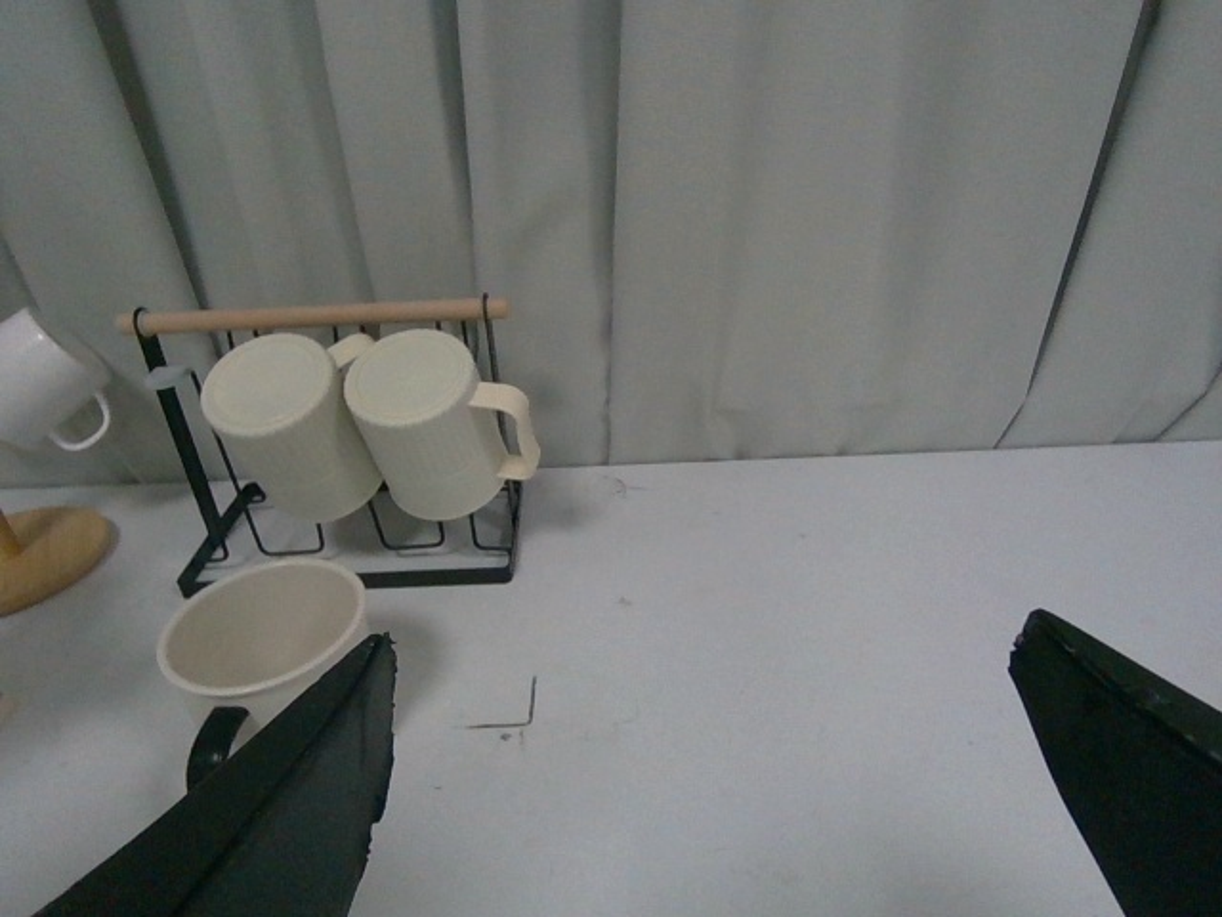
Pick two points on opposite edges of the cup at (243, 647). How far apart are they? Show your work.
True size ≈ 9.5 cm
Edge pixels: (184, 698), (339, 565)
Size in pixels = sqrt((339 - 184)^2 + (698 - 565)^2) = 204 px
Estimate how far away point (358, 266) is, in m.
0.530
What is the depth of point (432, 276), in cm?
52.3
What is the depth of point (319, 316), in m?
0.478
